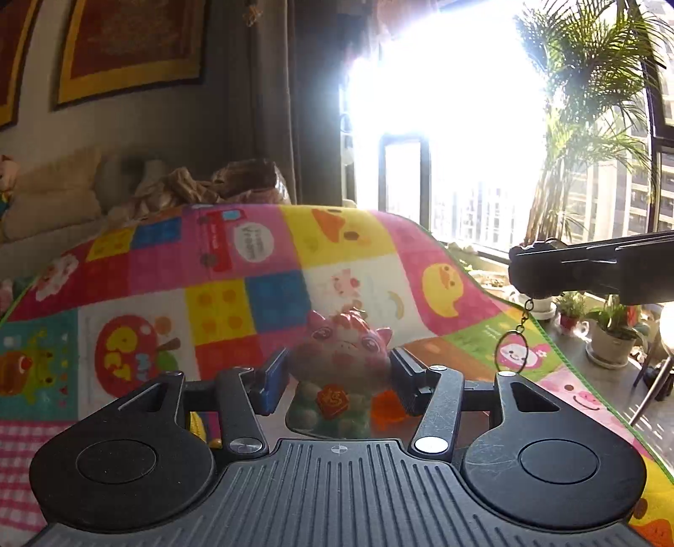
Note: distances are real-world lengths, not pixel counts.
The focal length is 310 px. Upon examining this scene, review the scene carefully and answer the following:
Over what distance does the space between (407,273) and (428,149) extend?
7.789 feet

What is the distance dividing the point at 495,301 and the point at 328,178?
27.54 inches

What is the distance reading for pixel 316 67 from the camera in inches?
35.35

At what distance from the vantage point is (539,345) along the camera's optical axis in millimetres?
508

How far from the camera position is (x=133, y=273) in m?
0.45

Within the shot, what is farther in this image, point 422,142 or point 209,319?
point 422,142

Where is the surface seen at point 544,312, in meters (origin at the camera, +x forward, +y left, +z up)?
(1.567, -1.222, -0.208)

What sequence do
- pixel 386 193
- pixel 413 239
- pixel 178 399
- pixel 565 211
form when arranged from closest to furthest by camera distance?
pixel 178 399 < pixel 413 239 < pixel 565 211 < pixel 386 193

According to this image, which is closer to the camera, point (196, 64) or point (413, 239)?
point (413, 239)

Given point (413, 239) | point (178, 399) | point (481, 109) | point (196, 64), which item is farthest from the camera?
point (481, 109)

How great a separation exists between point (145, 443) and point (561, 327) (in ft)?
6.49

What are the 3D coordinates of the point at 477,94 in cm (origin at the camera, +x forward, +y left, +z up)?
(195.8, -106.9, 141.0)

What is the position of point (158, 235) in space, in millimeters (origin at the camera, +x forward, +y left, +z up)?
(513, 333, 79)

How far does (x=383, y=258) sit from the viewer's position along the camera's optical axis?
616 millimetres

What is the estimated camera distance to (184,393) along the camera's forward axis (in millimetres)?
80

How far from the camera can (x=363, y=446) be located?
61 mm

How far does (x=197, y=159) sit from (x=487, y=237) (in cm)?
215.9

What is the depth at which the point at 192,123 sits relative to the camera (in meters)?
1.10

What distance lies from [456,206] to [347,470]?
2777mm

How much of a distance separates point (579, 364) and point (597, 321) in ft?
0.77

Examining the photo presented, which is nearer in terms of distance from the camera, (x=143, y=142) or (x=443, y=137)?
(x=143, y=142)

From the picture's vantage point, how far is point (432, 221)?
9.353ft

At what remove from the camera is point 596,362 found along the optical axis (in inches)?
44.81
